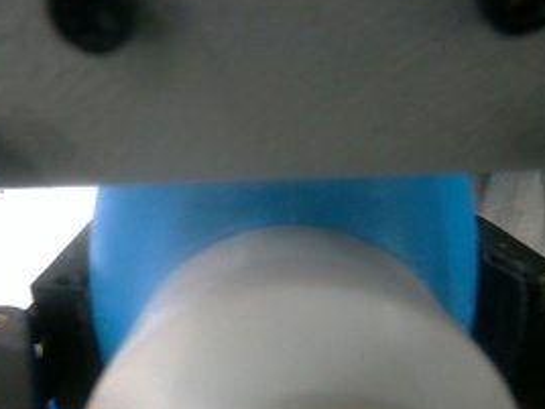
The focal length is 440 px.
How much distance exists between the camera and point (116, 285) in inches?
2.81

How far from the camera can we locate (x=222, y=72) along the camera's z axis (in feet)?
0.138

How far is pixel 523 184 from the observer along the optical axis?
0.401 m

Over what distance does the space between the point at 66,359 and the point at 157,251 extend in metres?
0.029

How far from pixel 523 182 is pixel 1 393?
0.432 m

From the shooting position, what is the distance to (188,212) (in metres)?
0.069

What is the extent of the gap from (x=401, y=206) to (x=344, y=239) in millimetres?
11

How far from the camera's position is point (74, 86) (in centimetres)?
5.2

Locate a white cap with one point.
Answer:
[299,361]

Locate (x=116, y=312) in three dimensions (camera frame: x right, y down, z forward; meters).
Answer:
(-0.026, 0.018, 0.071)

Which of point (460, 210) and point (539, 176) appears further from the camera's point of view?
point (539, 176)

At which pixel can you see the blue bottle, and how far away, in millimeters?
(279, 218), 67 millimeters

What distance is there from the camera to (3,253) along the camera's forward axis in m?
0.296

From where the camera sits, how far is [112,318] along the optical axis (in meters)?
0.072

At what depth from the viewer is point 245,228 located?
0.068 metres

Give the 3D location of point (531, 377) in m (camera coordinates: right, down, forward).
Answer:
(0.044, 0.029, 0.077)

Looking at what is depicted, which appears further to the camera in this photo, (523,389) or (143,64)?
(523,389)

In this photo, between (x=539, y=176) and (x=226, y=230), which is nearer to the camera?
(x=226, y=230)

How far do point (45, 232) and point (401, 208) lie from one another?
0.283 m
